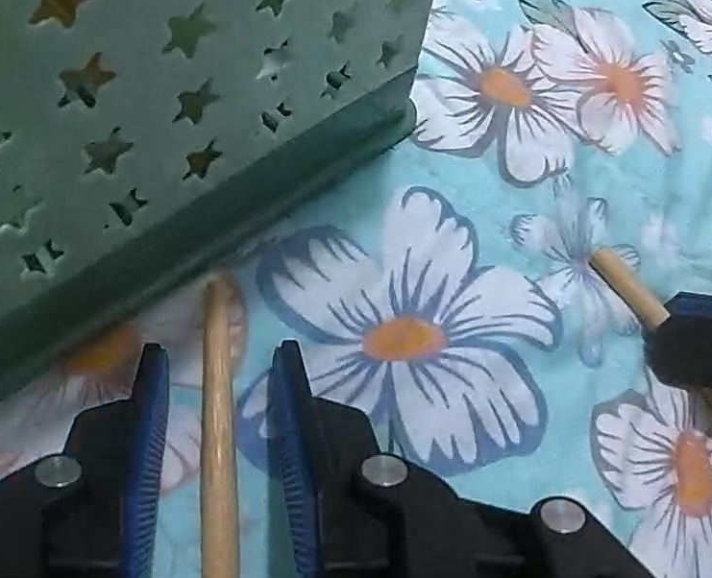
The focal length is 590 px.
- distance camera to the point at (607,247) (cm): 15
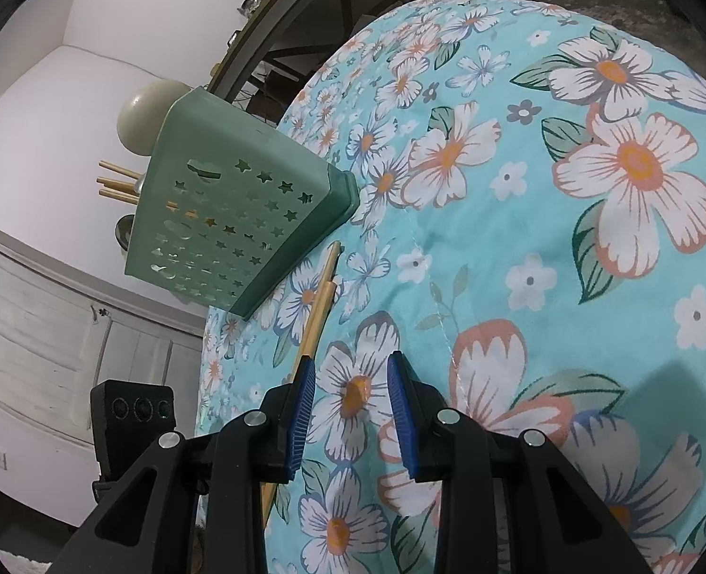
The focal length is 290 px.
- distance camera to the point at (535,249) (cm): 9
